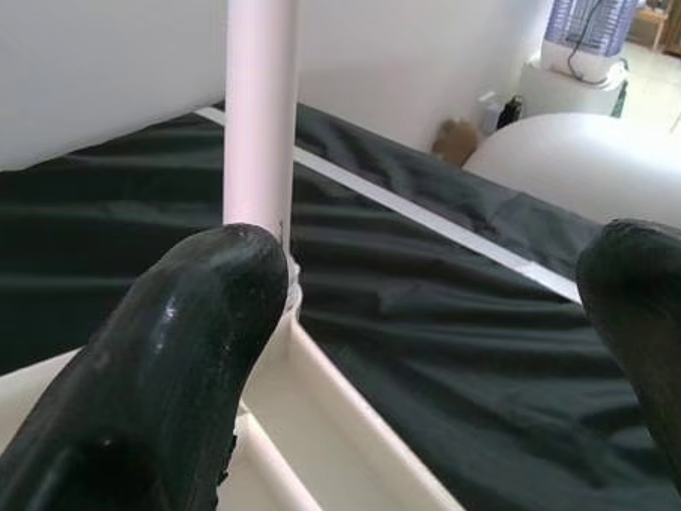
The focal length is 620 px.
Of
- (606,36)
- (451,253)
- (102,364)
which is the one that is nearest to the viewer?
(102,364)

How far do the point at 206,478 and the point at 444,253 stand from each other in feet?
1.49

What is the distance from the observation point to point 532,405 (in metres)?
0.38

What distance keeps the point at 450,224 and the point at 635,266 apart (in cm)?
48.0

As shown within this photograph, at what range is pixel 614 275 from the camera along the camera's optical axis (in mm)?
88

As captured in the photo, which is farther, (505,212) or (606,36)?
(606,36)

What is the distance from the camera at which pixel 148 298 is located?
0.234ft

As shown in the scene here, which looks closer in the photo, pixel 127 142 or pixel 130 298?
pixel 130 298

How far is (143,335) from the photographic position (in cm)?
6.6

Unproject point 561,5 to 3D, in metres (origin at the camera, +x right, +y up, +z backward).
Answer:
(0.458, 0.519, -1.214)

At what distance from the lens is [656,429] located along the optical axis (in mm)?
80

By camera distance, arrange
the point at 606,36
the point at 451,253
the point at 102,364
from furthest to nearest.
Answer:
the point at 606,36
the point at 451,253
the point at 102,364

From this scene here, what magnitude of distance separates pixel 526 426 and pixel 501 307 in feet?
0.36

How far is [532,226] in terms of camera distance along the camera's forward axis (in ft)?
1.90

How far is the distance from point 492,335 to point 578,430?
0.09m

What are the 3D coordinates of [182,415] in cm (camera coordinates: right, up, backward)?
(-1.6, -1.6, -6.5)

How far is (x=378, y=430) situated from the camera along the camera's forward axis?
1.050 ft

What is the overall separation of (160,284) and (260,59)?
14.7 cm

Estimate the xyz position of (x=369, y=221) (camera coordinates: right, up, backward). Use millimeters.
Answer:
(26, 30, -538)

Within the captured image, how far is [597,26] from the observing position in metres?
1.18

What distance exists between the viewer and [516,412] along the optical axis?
37.6cm

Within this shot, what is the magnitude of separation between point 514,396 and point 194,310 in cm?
35.0
